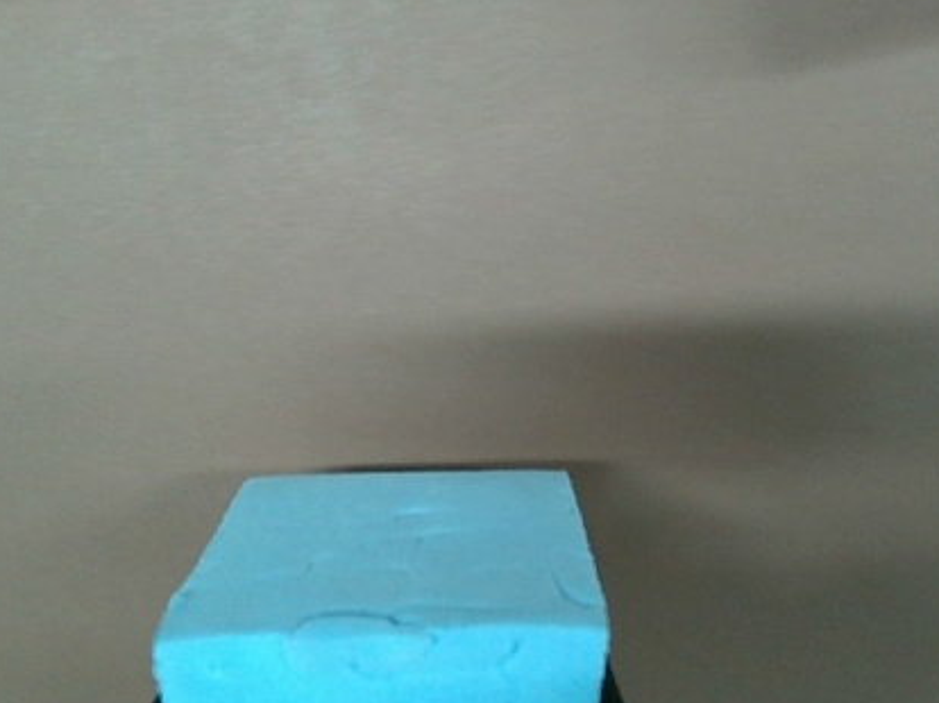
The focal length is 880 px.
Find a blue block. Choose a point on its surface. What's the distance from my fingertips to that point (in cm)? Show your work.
Where the fingertips would meet: pixel (408, 667), depth ≈ 16.4 cm
Blue block: pixel (382, 645), depth ≈ 11.7 cm
Forward = object depth - fingertip depth = 11.7 - 16.4 = -4.7 cm
Right of the fingertips ≈ 0.0 cm
Down from the fingertips ≈ -2.0 cm
Total distance = √(forward² + right² + down²) = √((-4.7)² + 0.0² + (-2.0)²) = 5.1 cm
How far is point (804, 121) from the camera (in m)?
0.182
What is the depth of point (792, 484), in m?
0.191
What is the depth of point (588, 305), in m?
0.191
